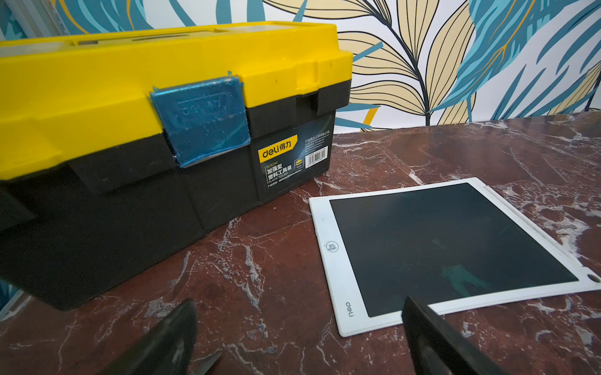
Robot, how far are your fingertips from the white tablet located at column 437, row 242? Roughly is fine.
20 cm
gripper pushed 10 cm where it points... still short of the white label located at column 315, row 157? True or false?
True
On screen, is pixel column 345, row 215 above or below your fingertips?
Above
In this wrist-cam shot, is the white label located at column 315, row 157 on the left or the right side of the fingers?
Right
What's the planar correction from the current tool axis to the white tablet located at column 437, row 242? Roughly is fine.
15 cm right and 7 cm down
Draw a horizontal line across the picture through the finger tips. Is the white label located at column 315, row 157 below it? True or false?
False
